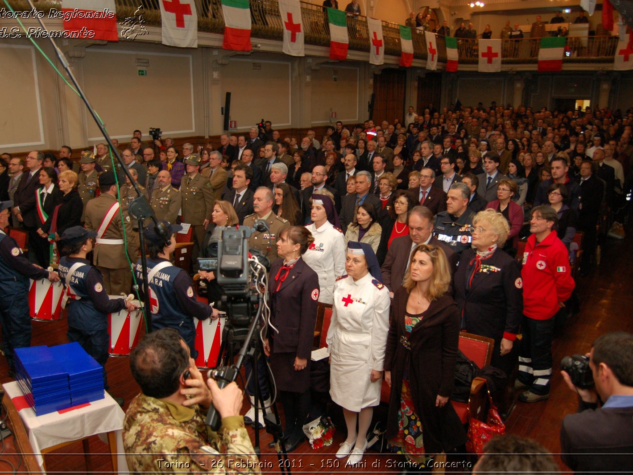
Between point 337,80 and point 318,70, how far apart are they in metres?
1.21

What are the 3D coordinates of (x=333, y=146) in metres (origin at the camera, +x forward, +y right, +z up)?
(10.68, 0.36, 1.88)

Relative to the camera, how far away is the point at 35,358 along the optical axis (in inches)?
113

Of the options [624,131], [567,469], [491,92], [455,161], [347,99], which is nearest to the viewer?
[567,469]

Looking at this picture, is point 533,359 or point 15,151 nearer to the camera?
point 533,359

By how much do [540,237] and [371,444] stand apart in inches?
84.9

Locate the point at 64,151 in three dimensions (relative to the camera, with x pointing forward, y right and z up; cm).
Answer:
(873, -428, 147)

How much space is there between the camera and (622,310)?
608 cm

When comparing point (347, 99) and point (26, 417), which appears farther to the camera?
point (347, 99)

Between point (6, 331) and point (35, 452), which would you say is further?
point (6, 331)

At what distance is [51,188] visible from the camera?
6501 millimetres

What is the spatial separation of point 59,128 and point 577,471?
418 inches

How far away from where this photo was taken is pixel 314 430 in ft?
12.0

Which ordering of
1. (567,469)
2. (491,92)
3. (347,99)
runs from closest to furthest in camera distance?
(567,469)
(347,99)
(491,92)

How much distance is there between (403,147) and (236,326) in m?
9.91

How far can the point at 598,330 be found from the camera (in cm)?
558

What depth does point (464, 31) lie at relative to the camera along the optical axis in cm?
2144

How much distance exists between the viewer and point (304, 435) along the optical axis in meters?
3.72

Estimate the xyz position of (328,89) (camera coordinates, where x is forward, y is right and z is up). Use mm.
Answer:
(17111, 399, 4897)

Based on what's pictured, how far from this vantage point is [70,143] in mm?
10305

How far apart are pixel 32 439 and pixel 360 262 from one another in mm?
2024

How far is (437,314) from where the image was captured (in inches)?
119

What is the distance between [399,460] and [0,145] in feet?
30.6
